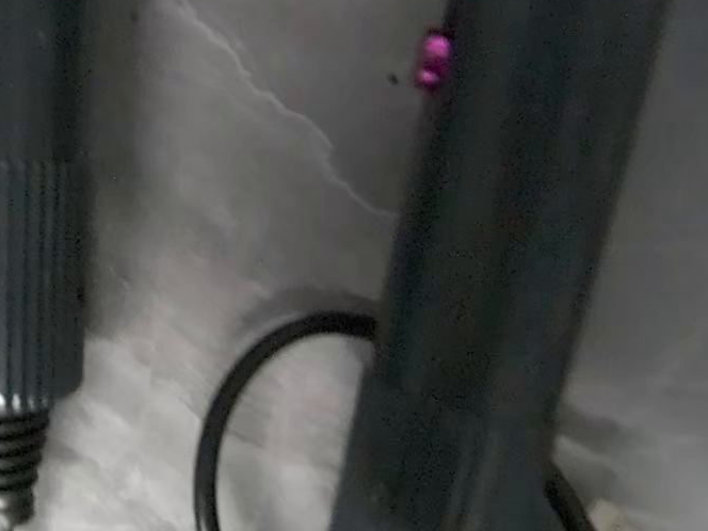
What's the camera's distance to the spot at (20, 7)? Give it in cm. Digits only. 11.7
How much distance lies between the spot at (245, 476) and the spot at (350, 14), point to point? Give it in cm. Digits only. 9.6
Please verify whether the lens is less than 40cm from the spot at (245, 476). Write 1 for yes and 0 for no. 1
Estimate, in the real 3D scene, the distance from the spot at (545, 439) to the spot at (485, 10). Give it in cm. Digits only. 6.8
how far away is the spot at (545, 439) from the camera in this shot
Give it in cm. Digits only. 13.8
